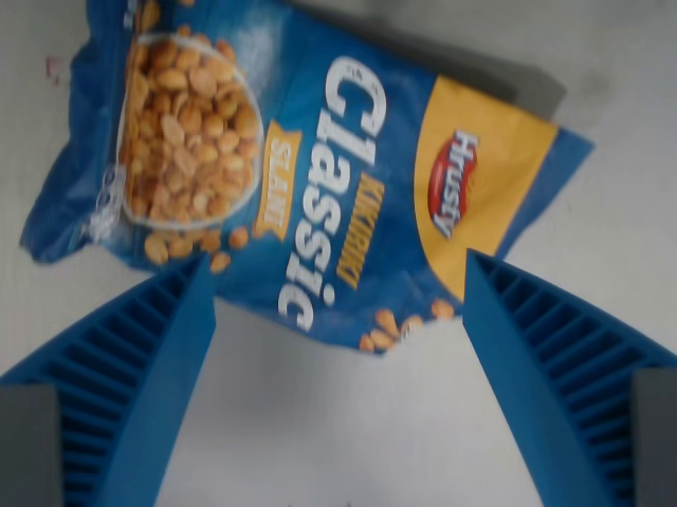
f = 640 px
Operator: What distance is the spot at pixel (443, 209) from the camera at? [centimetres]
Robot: About 29 cm.
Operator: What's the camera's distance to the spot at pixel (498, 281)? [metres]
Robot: About 0.14 m.
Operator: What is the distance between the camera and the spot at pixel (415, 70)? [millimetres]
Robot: About 273 mm.
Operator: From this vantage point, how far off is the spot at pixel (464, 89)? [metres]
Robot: About 0.27 m.
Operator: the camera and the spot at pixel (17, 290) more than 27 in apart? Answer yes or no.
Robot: No.
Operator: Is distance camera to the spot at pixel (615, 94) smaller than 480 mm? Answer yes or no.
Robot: Yes.
